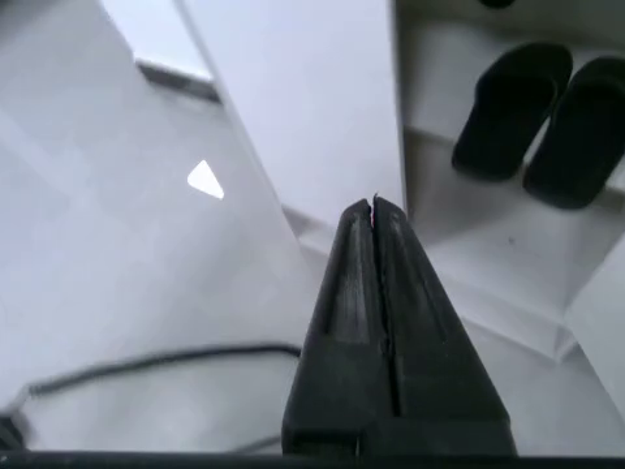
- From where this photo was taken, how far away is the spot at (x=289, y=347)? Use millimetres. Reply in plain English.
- As far as I can tell, the spot at (x=289, y=347) is 734 mm from the camera.
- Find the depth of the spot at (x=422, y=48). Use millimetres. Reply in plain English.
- In camera coordinates, the spot at (x=422, y=48) has a depth of 509 mm.
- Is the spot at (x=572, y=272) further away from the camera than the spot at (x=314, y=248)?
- no
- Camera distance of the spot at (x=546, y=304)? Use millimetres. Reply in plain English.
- The z-distance from the camera to the spot at (x=546, y=304) is 565 mm.
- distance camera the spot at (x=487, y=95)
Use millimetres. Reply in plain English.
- In camera coordinates, the spot at (x=487, y=95) has a depth of 429 mm.
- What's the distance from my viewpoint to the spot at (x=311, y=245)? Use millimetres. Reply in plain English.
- In this image, the depth of the spot at (x=311, y=245) is roughly 816 mm.
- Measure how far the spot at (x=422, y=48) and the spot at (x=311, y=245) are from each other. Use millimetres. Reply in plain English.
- Going straight from the spot at (x=422, y=48) to the spot at (x=311, y=245) covers 417 mm.
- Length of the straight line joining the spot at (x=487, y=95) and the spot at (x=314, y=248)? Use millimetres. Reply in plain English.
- The 3D distance between the spot at (x=487, y=95) and the spot at (x=314, y=248) comes to 456 mm.
